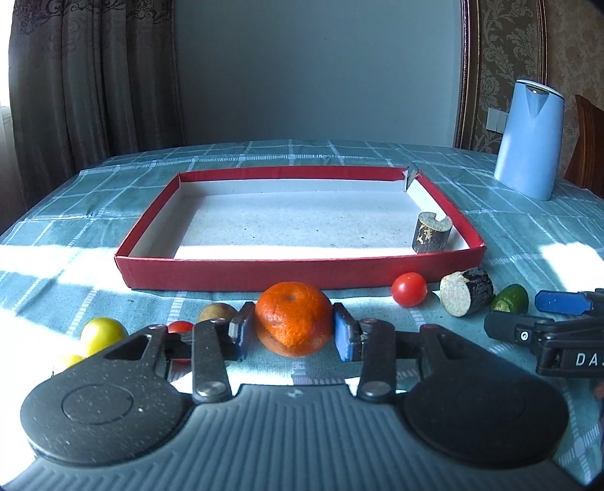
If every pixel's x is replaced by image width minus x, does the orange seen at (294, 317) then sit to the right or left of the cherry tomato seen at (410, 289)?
right
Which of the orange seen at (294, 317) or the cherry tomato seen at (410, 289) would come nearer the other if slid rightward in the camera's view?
the orange
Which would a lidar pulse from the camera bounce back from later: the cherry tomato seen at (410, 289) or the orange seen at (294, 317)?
the cherry tomato
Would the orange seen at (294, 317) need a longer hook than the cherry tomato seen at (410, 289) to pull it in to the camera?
no
